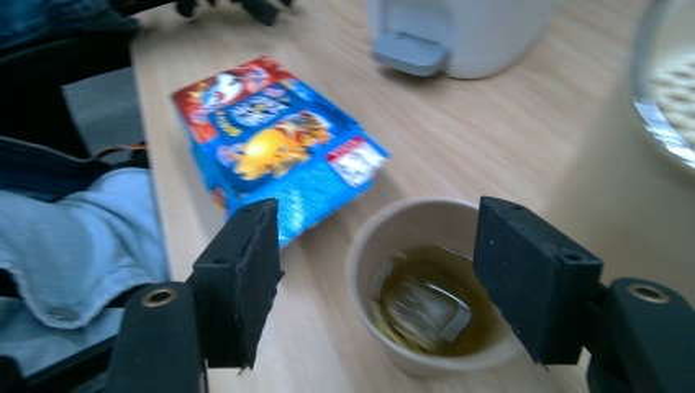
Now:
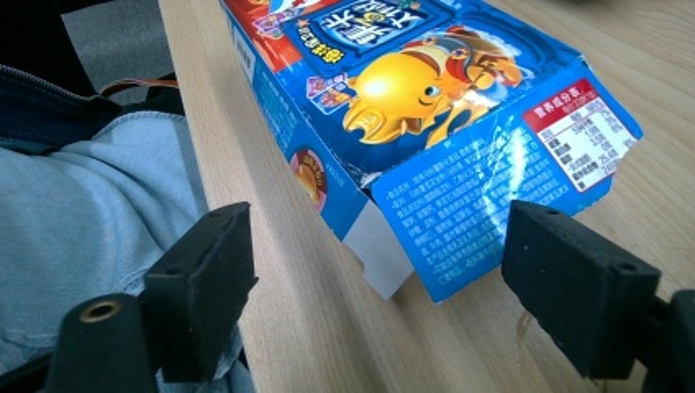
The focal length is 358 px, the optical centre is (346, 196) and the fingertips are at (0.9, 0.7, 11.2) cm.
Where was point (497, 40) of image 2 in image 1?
[322, 118]
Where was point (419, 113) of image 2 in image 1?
[273, 161]
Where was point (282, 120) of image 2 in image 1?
[207, 171]
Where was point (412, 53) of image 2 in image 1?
[277, 128]
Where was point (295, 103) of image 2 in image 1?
[210, 161]
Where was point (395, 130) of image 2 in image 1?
[261, 171]
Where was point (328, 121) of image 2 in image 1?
[228, 170]
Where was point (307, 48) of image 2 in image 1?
[220, 128]
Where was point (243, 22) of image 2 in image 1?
[184, 114]
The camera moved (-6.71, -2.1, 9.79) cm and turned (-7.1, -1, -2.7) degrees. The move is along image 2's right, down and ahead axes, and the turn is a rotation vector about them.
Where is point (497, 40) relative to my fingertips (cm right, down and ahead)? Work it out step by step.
In image 1: (322, 118)
Lens distortion: small
With the camera's turn undone = (322, 118) rotated by (7.1, 1, 2.7) degrees = (332, 69)
Shift in x = 332 - 497 = -165 px
Pixels from centre = 332 - 346 = -14 px
Depth = (focal length × move right - pixels from centre × move ahead) / shift = (358 × (-6.71) - (-14) × 9.79) / (-165) = (-2402.18 - (-137.06)) / (-165) = -2265.12 / (-165) = 13.7 cm
Right of the camera = (x - centre x) × depth / focal length = (497 - 346) × 13.7 / 358 = 5.8 cm
Down from the camera = (y - centre y) × depth / focal length = (40 - 196) × 13.7 / 358 = -6.0 cm
Offset = (right, down, depth) - fingertips = (5.8, -6.0, 13.7) - (0.9, 0.7, 11.2) = (4.9, -6.7, 2.5) cm
If I closed now, would that point be between the fingertips? no
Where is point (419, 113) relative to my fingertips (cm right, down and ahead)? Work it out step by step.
In image 1: (273, 161)
Lens distortion: small
With the camera's turn undone = (273, 161) rotated by (7.1, 1, 2.7) degrees = (281, 112)
Shift in x = 281 - 419 = -138 px
Pixels from centre = 281 - 346 = -65 px
Depth = (focal length × move right - pixels from centre × move ahead) / shift = (358 × (-6.71) - (-65) × 9.79) / (-138) = (-2402.18 - (-636.35)) / (-138) = -1765.83 / (-138) = 12.8 cm
Right of the camera = (x - centre x) × depth / focal length = (419 - 346) × 12.8 / 358 = 2.6 cm
Down from the camera = (y - centre y) × depth / focal length = (113 - 196) × 12.8 / 358 = -3.0 cm
Offset = (right, down, depth) - fingertips = (2.6, -3.0, 12.8) - (0.9, 0.7, 11.2) = (1.7, -3.7, 1.6) cm
If I closed now, would that point be between the fingertips? no
